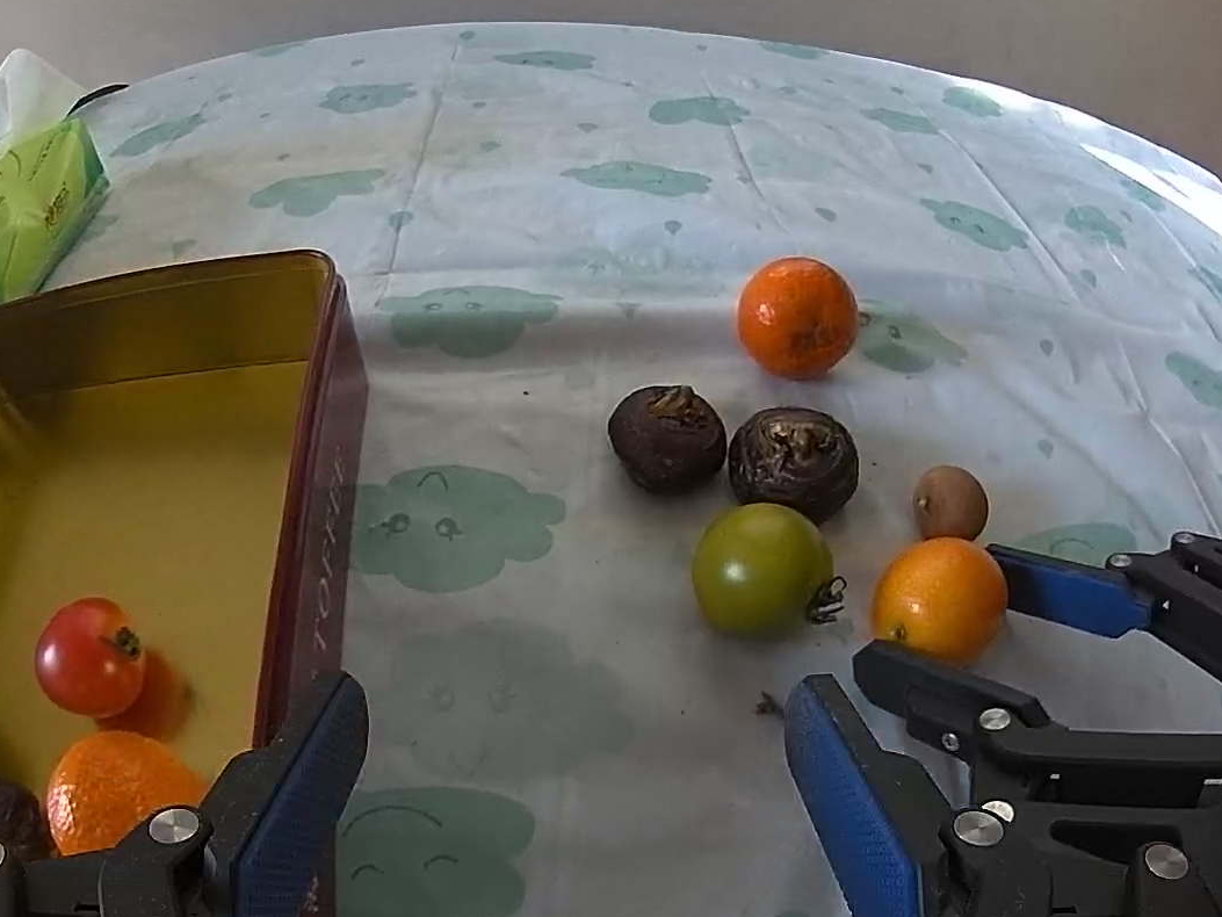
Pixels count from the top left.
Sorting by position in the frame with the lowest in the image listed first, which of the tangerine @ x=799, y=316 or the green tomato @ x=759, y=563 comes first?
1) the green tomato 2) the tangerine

1)

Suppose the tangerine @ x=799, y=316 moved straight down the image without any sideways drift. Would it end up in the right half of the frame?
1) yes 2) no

1)

